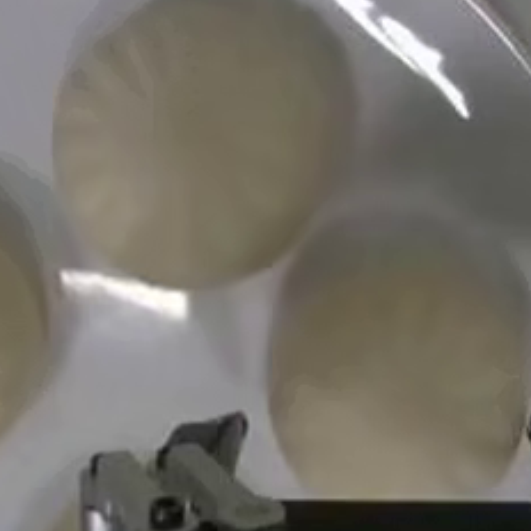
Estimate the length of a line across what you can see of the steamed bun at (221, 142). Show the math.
Actual span ≈ 7.9 cm
Endpoints: (84, 54), (317, 203)
Span in the image = √((317 − 84)² + (203 − 54)²) = 277 px
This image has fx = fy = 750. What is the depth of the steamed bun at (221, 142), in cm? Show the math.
Depth = focal length × actual span ÷ span in the image = 750 × 7.9 ÷ 277 = 21.4 cm
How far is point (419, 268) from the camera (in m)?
0.247
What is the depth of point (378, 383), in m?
0.236
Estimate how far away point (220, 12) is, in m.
0.211
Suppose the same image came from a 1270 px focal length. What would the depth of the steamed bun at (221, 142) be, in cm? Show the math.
Depth = focal length × actual span ÷ span in the image = 1270 × 7.9 ÷ 277 = 36.2 cm
